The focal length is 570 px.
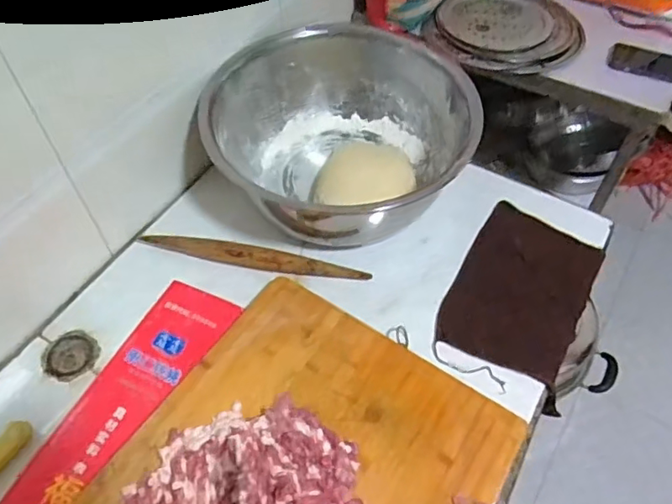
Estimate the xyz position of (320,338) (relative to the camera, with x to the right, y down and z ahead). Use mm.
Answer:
(-20, 110, 721)

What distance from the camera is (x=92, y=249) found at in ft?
2.585

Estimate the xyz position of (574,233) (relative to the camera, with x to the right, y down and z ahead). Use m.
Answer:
(0.365, -0.029, 0.866)

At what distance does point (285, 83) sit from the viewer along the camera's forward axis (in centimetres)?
95.8

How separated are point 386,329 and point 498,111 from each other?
0.936m

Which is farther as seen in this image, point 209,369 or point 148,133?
point 148,133

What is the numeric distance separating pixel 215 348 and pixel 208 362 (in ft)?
0.082

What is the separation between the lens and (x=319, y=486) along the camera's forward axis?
1.958 feet

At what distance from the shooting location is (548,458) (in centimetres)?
137.7

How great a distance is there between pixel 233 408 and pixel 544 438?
100.7cm

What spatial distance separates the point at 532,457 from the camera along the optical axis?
1380 mm

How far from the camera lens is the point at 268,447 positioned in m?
0.624

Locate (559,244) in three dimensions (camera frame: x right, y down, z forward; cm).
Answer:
(32.8, -1.1, 83.2)

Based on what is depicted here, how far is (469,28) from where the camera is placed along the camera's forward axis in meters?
1.093

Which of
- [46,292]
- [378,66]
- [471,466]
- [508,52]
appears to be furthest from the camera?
[508,52]

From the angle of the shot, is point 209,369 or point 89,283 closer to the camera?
point 209,369

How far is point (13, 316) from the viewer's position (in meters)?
0.715

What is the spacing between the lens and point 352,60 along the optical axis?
0.977m

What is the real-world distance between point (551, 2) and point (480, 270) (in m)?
0.684

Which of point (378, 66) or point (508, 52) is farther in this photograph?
point (508, 52)

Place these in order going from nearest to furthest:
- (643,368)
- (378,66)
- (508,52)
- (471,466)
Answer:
(471,466) < (378,66) < (508,52) < (643,368)

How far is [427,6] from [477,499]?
0.889m

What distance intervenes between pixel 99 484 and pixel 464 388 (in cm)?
42.7
